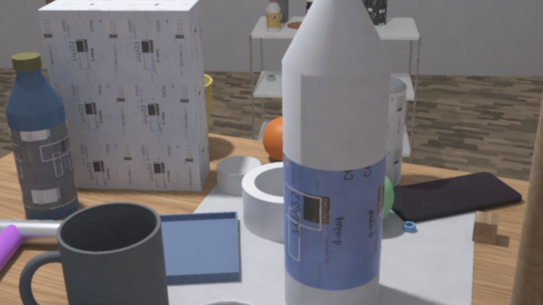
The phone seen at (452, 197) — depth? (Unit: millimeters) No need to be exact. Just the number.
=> 796
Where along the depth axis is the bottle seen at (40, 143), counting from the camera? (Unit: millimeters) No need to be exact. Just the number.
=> 741
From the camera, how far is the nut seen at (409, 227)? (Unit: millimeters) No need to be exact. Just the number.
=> 737
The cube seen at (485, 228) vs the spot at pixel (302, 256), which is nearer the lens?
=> spot at pixel (302, 256)
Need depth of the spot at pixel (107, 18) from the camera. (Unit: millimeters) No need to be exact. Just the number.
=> 760
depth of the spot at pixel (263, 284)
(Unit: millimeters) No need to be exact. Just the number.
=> 657
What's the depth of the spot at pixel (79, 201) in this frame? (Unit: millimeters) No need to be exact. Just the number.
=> 823
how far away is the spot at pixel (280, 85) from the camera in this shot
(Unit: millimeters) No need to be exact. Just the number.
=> 2572
